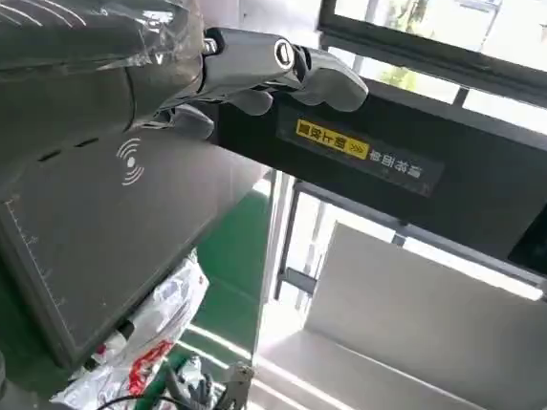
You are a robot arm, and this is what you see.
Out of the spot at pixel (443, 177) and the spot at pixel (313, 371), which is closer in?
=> spot at pixel (443, 177)
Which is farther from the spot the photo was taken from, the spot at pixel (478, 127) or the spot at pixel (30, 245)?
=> spot at pixel (478, 127)
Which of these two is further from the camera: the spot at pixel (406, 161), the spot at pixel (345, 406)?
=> spot at pixel (345, 406)
